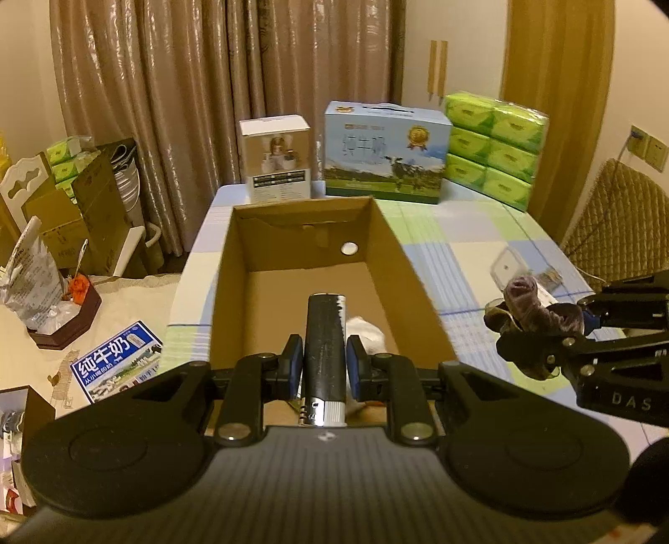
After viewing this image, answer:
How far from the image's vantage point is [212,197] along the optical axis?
1630 mm

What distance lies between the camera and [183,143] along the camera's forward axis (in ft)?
4.613

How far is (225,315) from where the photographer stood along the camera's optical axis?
0.329 m

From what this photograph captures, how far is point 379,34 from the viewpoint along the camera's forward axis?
1.160 metres

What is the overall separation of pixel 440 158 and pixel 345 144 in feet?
0.693

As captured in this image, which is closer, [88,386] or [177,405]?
[177,405]

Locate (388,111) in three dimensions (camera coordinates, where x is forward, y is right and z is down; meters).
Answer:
(0.617, 0.137, -0.340)

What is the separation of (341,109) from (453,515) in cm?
69.2

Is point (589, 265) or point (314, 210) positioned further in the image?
point (589, 265)

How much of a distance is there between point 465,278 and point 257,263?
36.0 cm

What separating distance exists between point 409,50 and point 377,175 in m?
0.934

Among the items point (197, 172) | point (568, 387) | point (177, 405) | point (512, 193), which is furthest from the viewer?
point (197, 172)

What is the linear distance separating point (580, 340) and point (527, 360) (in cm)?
3.6

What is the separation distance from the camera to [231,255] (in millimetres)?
395

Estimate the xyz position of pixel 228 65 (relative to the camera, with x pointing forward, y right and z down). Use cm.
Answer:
(117.0, -45.2, -92.0)

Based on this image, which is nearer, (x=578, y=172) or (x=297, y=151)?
(x=297, y=151)

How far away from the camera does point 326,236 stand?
0.489m

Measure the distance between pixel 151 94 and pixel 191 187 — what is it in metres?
0.572

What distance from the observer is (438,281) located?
19.95 inches

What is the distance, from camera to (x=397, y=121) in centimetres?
58.9

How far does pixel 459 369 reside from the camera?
8.7 centimetres

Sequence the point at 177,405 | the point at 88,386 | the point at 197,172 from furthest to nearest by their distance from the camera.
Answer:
the point at 197,172 > the point at 88,386 > the point at 177,405

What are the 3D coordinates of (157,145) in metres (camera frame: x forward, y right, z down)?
(1.351, -0.872, -0.619)
